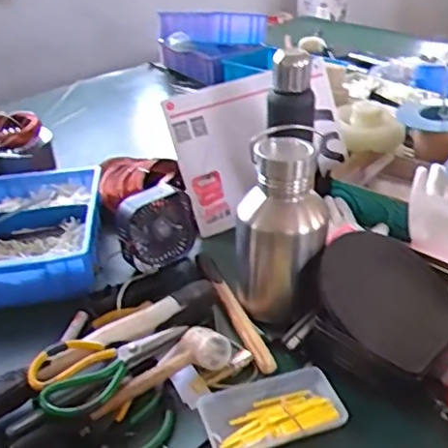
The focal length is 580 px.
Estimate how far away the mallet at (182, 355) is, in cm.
67.4
